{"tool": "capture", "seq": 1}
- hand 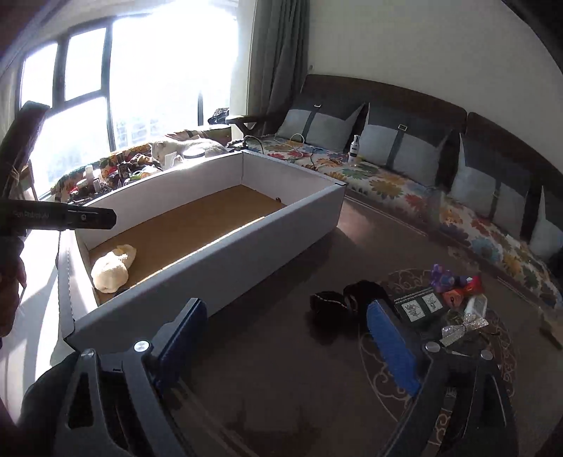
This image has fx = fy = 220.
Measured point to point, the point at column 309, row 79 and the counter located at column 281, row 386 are 198cm apart.
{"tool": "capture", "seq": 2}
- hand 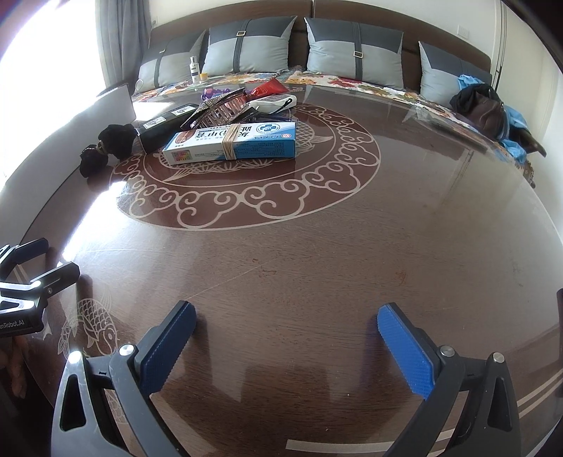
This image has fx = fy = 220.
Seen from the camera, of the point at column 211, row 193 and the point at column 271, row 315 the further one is the point at column 211, row 193.
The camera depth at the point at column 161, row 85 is 103cm.
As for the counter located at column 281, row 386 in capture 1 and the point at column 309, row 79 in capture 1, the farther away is the point at column 309, row 79 in capture 1.
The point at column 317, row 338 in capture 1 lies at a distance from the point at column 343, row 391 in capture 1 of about 8cm.
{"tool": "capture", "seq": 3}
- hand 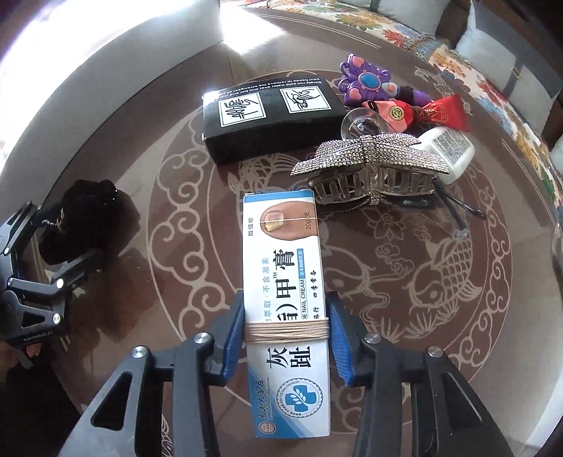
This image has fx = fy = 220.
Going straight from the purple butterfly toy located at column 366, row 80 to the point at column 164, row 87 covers 24cm.
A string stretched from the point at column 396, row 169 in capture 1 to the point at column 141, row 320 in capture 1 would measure 132cm.
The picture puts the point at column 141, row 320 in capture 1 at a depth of 17cm.
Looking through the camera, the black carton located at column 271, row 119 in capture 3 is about 13cm away.
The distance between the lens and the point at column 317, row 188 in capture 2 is 18cm.
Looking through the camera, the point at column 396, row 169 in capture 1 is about 110cm away.
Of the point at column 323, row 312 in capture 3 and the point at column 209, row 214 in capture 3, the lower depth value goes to the point at column 323, row 312 in capture 3.
